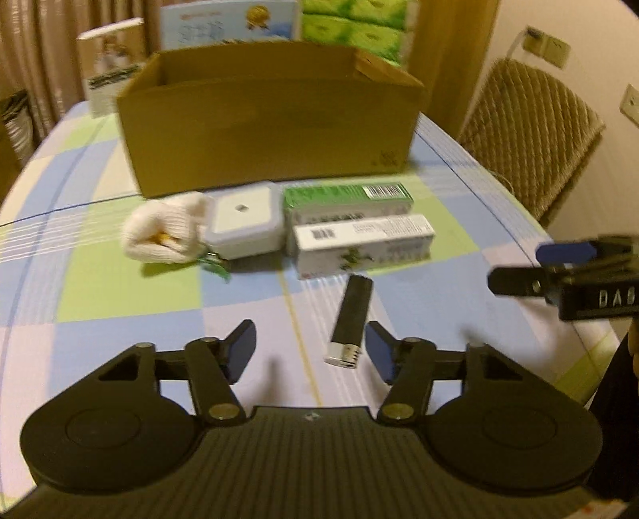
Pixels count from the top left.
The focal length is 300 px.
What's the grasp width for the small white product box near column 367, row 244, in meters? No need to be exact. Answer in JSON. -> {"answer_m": 0.04}
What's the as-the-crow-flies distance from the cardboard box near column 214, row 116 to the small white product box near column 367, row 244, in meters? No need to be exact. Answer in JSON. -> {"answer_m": 0.19}
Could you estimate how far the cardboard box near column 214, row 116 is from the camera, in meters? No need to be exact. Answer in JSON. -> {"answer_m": 0.26}
